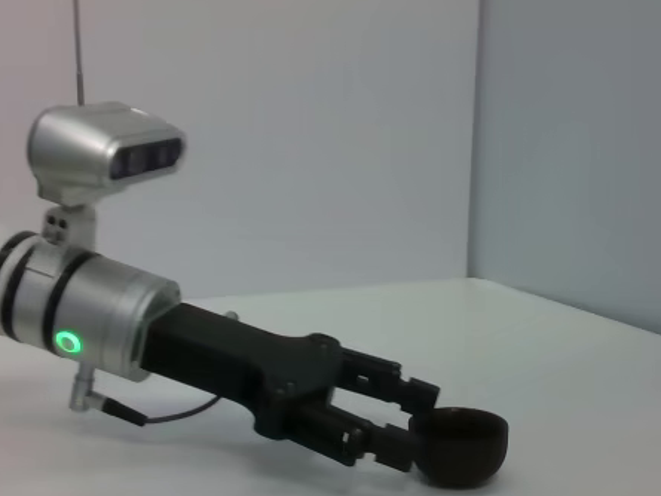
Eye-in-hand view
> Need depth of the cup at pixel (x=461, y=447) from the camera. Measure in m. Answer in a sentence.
Seen from the camera, the cup at pixel (x=461, y=447) lies at a depth of 0.431 meters.
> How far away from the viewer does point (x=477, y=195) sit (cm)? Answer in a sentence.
In this image, the depth of point (x=477, y=195) is roughly 95.6 centimeters.
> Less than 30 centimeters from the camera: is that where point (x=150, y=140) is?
no
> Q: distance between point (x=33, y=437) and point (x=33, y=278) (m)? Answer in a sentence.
The real-world distance between point (x=33, y=437) and point (x=33, y=278) is approximately 0.104 meters.
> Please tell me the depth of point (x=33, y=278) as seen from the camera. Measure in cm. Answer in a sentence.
Along the camera's viewing axis, point (x=33, y=278) is 45.3 centimeters out.
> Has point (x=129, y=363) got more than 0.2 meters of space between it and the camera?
yes
